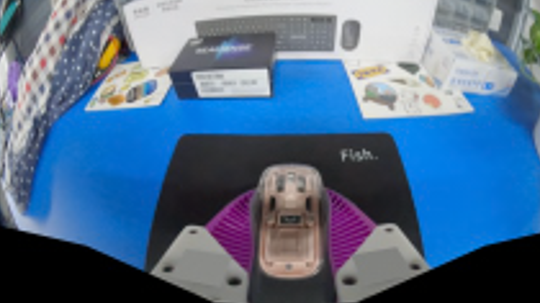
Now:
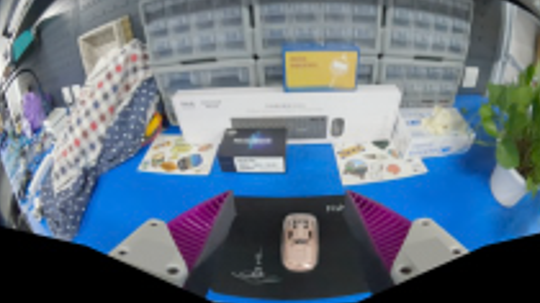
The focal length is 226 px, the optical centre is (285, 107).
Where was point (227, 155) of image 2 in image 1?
[183, 70]
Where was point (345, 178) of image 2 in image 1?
[367, 108]
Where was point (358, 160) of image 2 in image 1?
[383, 84]
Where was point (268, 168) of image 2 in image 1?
[245, 88]
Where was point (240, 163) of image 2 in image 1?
[201, 81]
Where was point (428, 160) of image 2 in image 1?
[470, 96]
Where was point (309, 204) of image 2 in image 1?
[311, 147]
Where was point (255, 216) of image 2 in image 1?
[219, 168]
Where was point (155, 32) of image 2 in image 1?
out of view
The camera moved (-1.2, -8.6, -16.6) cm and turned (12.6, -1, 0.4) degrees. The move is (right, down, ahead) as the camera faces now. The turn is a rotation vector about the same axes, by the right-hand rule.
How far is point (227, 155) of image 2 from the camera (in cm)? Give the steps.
Match in image 1: (183, 70)
Lens distortion: too large to triangulate
Depth by eye ≈ 44.9 cm
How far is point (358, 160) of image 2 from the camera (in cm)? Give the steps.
Match in image 1: (383, 84)
Lens distortion: too large to triangulate
Depth by eye ≈ 48.5 cm
